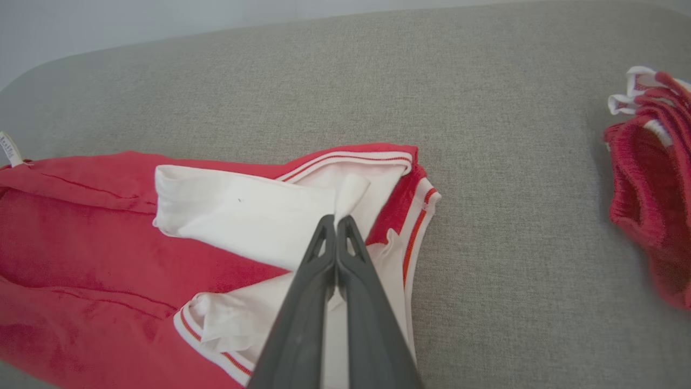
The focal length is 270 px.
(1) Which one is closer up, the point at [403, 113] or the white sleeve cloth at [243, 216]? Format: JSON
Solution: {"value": "white sleeve cloth at [243, 216]"}
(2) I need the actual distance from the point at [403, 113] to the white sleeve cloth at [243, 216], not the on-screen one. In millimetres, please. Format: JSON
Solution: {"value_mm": 154}
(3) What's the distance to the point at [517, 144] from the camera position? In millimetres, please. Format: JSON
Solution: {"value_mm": 194}
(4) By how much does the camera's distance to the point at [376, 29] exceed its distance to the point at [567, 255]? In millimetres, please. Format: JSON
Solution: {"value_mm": 134}
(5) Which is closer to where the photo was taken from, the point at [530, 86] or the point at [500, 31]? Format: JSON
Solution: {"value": "point at [530, 86]"}
